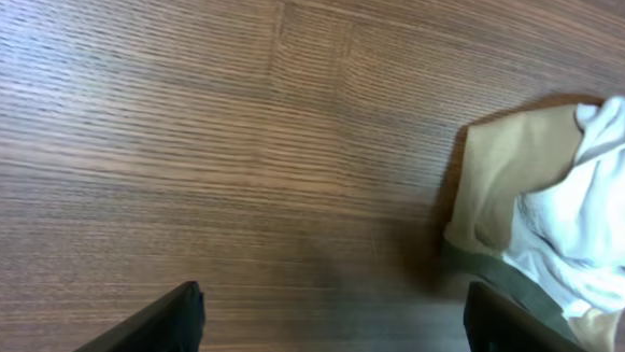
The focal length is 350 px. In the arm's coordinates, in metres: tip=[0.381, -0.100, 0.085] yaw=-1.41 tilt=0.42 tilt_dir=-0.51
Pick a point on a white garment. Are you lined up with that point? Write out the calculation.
White garment: at (596, 245)
Spot straight below the gripper: (286, 214)
Error right in the picture ≈ 0.193 m
Error up in the picture ≈ -0.025 m
Picture right, in the arm's axes = (cos(yaw), sin(yaw)) = (cos(-1.41), sin(-1.41)) = (0.160, -0.987)
Picture up, in the arm's axes = (-sin(yaw), cos(yaw)) = (0.987, 0.160)
Move = error right * picture right + error up * picture up = 0.193 * (0.160, -0.987) + (-0.025) * (0.987, 0.160) = (0.006, -0.194) m
Goal = tip + move = (0.381, -0.100) + (0.006, -0.194) = (0.387, -0.294) m
Length of the move = sqrt(0.006^2 + (-0.194)^2) = 0.194 m
Lined up (within 0.02 m)? 0.194 >= 0.02, so no
